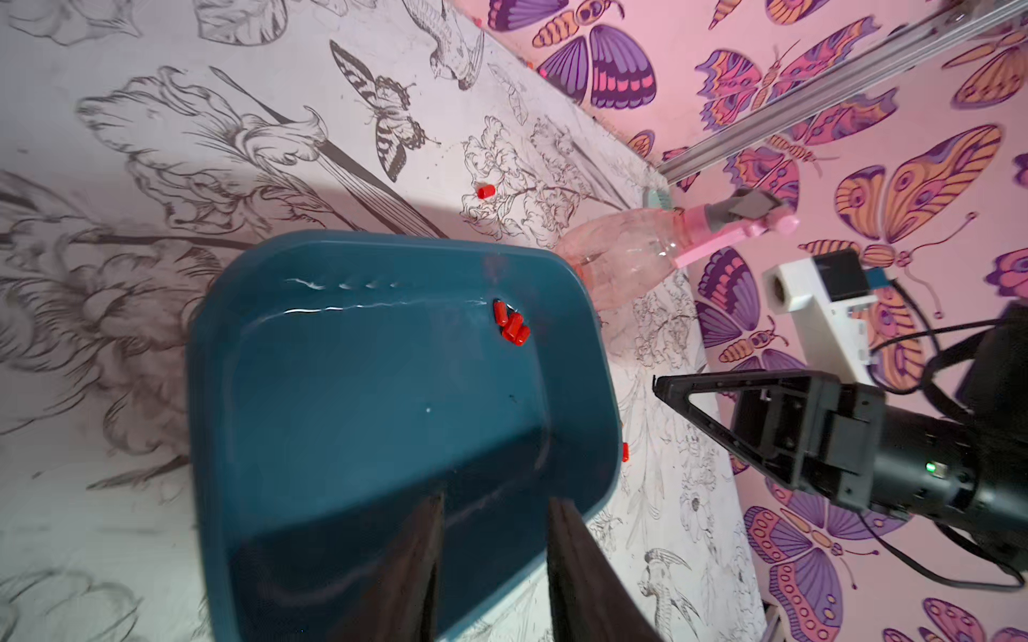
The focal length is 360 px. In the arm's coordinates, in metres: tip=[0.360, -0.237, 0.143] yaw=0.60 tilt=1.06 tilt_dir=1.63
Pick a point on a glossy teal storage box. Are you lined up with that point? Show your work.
Glossy teal storage box: at (365, 397)
Spot straight below the gripper: (323, 494)
Gap right in the image: about 0.014 m
Gap up in the image: about 0.047 m
Image right, in the arm's axes = (cos(yaw), sin(yaw)) = (cos(0.60), sin(0.60)) = (0.825, 0.565)
Image up, in the arm's axes = (-sin(yaw), cos(yaw)) = (-0.565, 0.825)
Move = gap right * image right + gap up * image up = 0.014 * (0.825, 0.565) + 0.047 * (-0.565, 0.825) = (-0.015, 0.047) m
Goal = tip + move = (0.360, -0.237) + (-0.015, 0.047) = (0.345, -0.190) m
Distance to move = sqrt((-0.015)^2 + 0.047^2) = 0.049 m
Lined up (within 0.02 m)? 0.049 >= 0.02, so no
